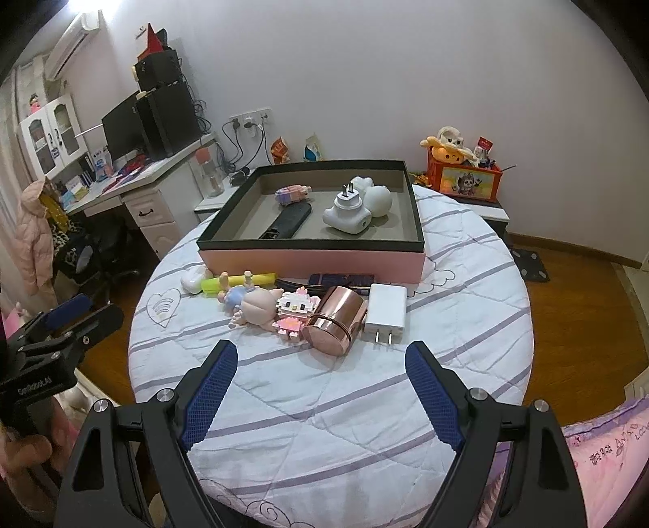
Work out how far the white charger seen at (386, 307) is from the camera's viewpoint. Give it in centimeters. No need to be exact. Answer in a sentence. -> It's 24 cm away.
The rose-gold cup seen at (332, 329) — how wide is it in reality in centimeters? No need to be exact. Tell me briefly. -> About 4 cm across.
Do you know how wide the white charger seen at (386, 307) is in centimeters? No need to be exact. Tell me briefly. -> About 4 cm across.
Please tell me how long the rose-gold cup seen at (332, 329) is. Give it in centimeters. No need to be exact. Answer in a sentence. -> My estimate is 7 cm.
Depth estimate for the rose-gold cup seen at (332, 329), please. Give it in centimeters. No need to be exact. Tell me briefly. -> Somewhere near 21 cm.
